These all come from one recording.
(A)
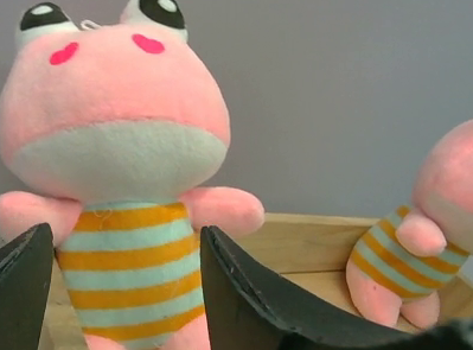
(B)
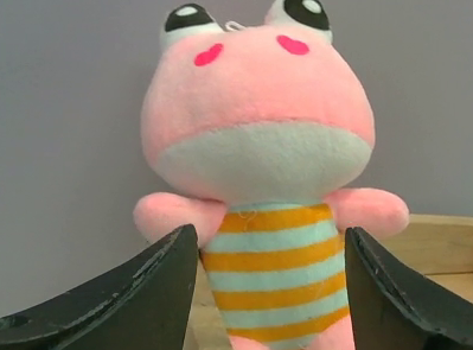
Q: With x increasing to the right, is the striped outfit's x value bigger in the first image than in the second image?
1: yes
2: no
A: 2
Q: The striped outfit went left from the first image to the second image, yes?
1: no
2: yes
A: 1
